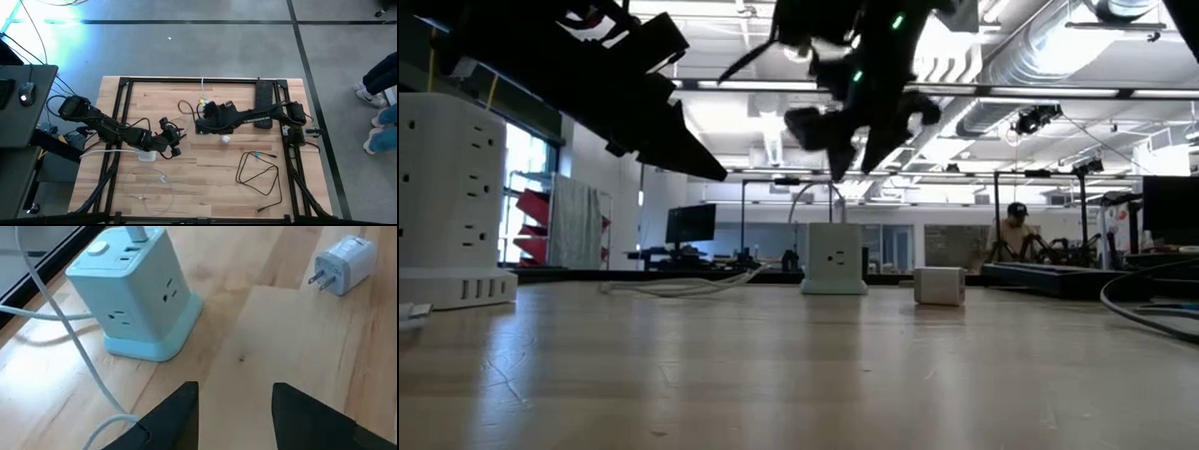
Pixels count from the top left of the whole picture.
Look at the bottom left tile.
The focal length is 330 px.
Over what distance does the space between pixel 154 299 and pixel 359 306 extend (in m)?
0.17

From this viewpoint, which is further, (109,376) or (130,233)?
(109,376)

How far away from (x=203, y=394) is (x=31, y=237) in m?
3.19

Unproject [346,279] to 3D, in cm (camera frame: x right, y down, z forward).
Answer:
(12.1, -4.8, 26.9)

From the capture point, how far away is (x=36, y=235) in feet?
9.59

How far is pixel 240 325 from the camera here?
0.958 ft

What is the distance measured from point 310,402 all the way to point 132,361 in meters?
0.23

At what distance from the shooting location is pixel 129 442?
0.218 ft

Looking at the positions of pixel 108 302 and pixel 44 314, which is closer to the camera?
pixel 108 302

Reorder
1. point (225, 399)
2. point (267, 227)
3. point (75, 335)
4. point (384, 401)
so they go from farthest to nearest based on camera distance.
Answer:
1. point (267, 227)
2. point (75, 335)
3. point (225, 399)
4. point (384, 401)

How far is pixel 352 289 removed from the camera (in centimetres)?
28.5

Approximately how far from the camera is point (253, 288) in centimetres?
32.1

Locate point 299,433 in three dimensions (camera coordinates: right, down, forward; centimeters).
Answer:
(2.5, 2.4, 8.2)

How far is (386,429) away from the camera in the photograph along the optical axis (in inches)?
7.86

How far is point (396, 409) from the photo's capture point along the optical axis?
8.09 inches

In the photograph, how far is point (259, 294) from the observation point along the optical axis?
0.31 meters

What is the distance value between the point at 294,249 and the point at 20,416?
0.30 meters
